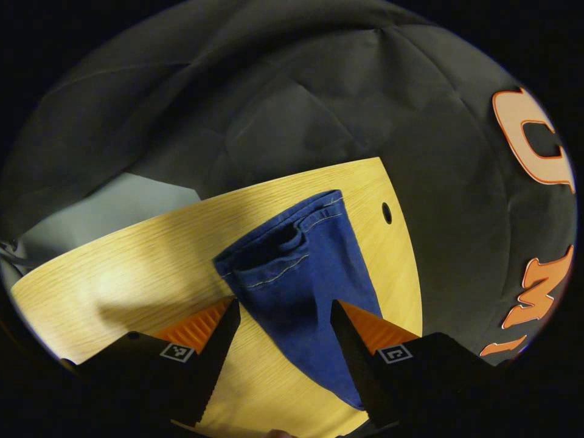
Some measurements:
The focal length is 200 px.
The z-distance from the camera to pixel <378, 153> is 58 centimetres.
From the viewpoint of this photo, pixel <371, 317> is 11 centimetres away.
The camera sees pixel <438, 227> at a depth of 55 centimetres.
In camera coordinates, pixel <395, 187> has a depth of 61 centimetres.
From the lens, pixel <387, 160> is about 57 centimetres away.
Taking depth into account, pixel <371, 317> and pixel <395, 187> are 62 centimetres apart.
